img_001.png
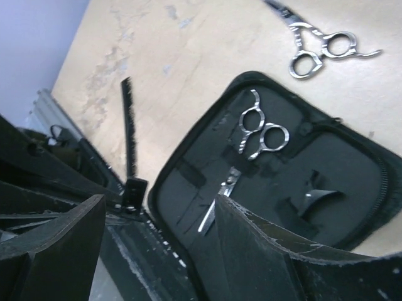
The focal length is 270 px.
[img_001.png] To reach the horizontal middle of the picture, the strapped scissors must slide left.
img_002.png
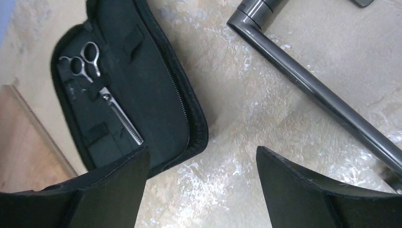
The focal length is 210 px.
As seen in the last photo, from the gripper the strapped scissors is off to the left.
